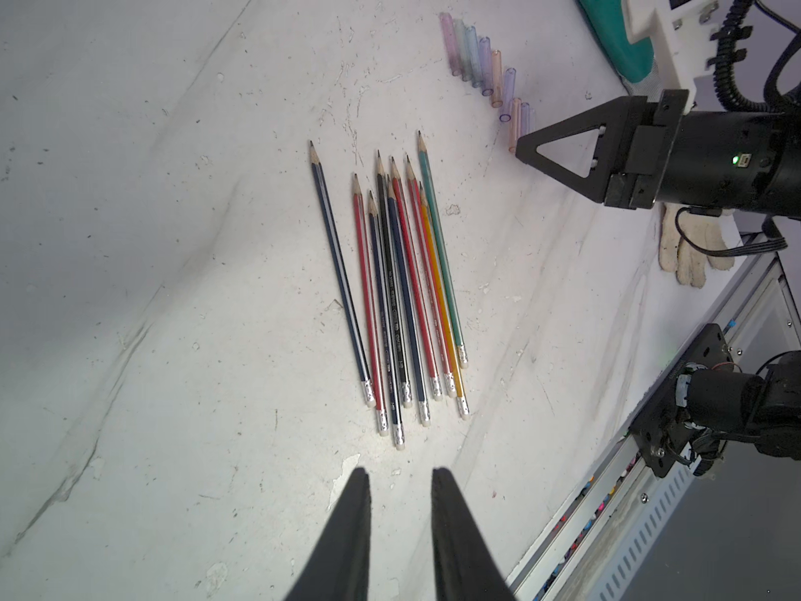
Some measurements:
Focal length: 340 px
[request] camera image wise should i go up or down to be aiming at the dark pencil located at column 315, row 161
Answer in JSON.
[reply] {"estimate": "up"}
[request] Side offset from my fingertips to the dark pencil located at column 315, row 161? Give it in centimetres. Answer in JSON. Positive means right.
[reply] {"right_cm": -6.5}
